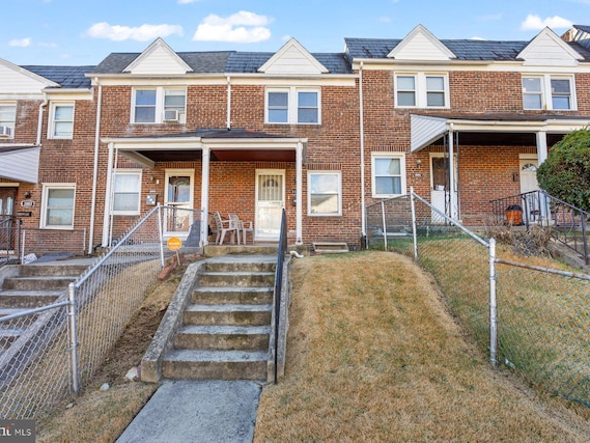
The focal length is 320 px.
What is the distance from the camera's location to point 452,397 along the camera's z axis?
298 cm

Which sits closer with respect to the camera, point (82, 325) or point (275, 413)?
point (275, 413)

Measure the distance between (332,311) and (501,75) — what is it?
10.9 metres

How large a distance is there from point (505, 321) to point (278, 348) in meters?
2.96

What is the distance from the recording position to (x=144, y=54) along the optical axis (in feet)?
35.9

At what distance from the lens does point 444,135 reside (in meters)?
8.87

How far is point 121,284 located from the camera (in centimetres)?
503

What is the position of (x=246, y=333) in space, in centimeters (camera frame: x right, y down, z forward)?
(-61, 141, 408)

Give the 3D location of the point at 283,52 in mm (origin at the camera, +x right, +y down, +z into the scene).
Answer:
(-385, -5709, 10968)

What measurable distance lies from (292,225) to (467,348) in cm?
722

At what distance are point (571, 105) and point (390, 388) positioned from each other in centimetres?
1264

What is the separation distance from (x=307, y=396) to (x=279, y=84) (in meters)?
9.89

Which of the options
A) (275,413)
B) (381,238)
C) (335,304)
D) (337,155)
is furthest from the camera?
(337,155)

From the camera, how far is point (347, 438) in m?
2.50

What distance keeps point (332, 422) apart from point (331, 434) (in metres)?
0.13

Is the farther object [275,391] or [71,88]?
[71,88]

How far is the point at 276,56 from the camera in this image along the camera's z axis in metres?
10.9

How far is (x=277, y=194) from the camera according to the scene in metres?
10.6

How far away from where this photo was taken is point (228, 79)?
10.7 m

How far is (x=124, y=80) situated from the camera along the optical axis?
10.8 m

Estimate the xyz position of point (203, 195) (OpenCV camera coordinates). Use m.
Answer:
(-2.34, -0.67, 8.34)

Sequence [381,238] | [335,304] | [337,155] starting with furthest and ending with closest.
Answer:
[337,155]
[381,238]
[335,304]

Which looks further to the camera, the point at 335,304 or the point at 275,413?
the point at 335,304
